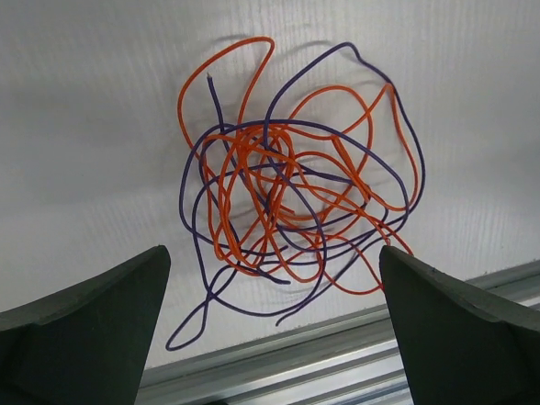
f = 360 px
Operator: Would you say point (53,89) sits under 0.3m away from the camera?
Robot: yep
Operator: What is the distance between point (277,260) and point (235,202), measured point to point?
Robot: Point (235,202) lies at a distance from point (277,260) of about 49mm.
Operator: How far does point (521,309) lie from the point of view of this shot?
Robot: The distance between the lens and point (521,309) is 79mm.
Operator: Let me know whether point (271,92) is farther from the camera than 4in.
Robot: yep
